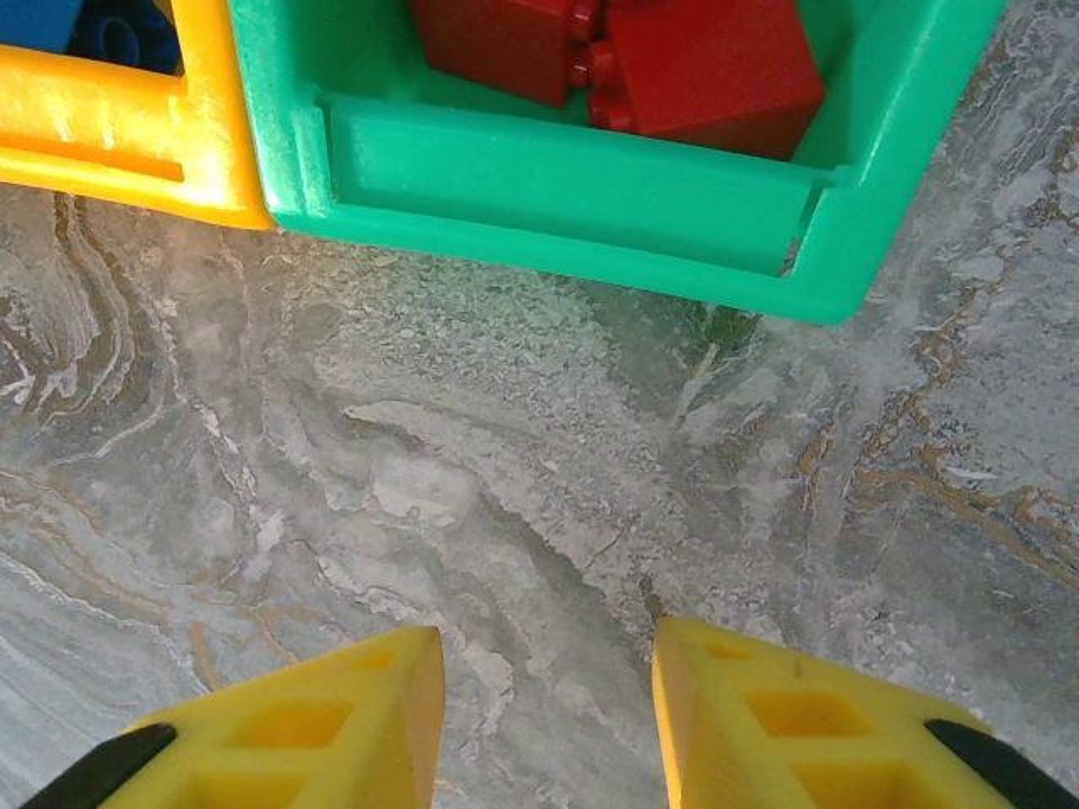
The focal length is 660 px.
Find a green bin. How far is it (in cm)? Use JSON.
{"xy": [383, 150], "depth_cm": 12.5}
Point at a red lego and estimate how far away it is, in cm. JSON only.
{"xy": [717, 75], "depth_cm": 13.3}
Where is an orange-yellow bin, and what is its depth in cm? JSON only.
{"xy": [103, 130], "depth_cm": 13.4}
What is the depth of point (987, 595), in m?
0.141
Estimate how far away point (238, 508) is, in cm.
15.7
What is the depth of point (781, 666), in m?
0.075
